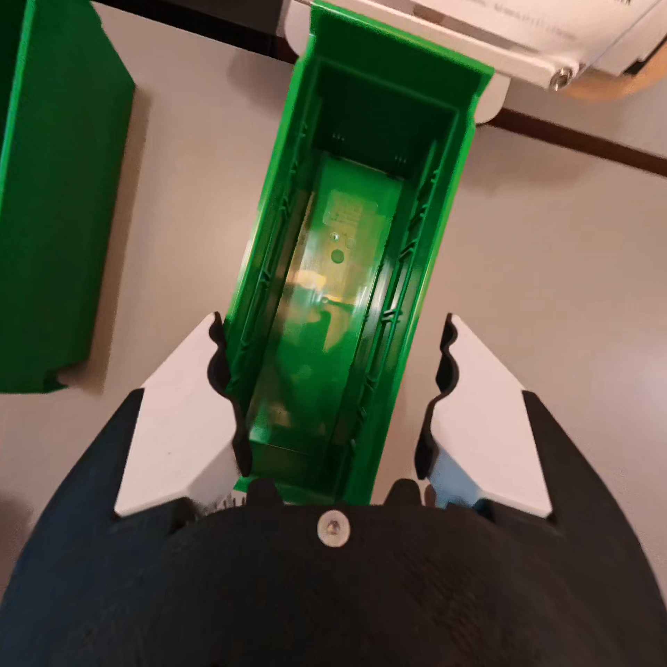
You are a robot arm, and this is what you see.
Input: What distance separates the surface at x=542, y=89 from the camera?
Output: Maybe 28.9 centimeters.
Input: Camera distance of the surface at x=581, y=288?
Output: It's 30.0 centimeters away.
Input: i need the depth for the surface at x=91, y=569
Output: Somewhere near 4.8 centimeters.
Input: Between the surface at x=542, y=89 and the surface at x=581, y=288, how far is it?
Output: Looks like 21.0 centimeters.
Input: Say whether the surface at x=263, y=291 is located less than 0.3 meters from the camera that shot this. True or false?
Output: true
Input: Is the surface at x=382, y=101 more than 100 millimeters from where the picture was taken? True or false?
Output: true
